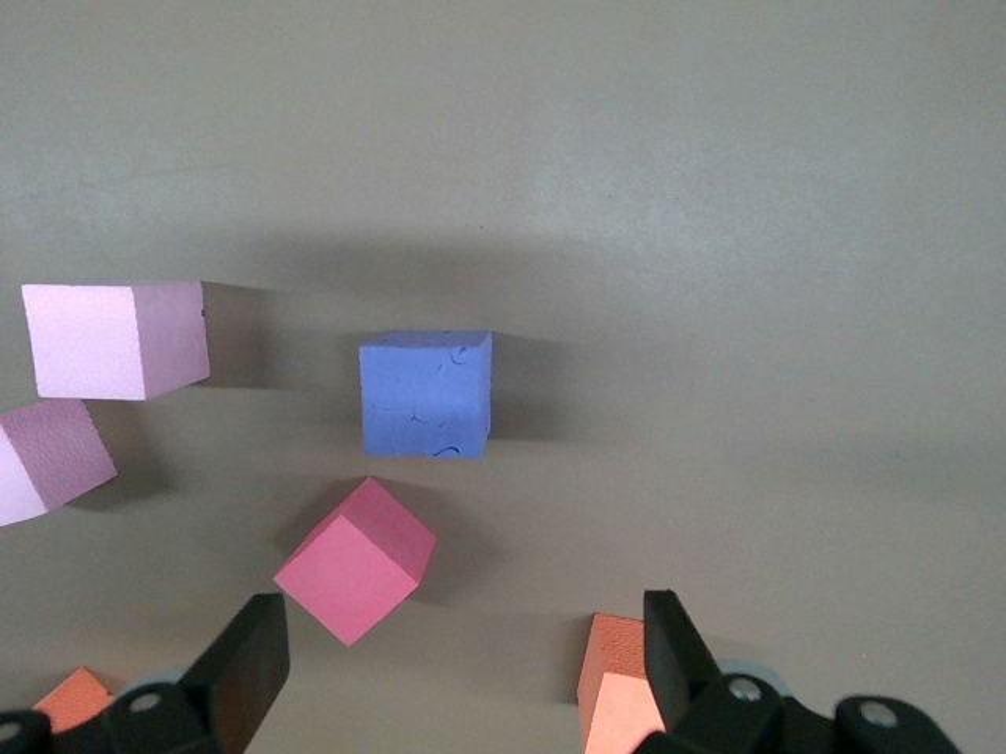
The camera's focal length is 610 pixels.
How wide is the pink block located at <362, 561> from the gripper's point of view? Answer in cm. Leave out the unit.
7.9
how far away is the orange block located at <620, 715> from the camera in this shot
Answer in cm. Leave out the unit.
34.6
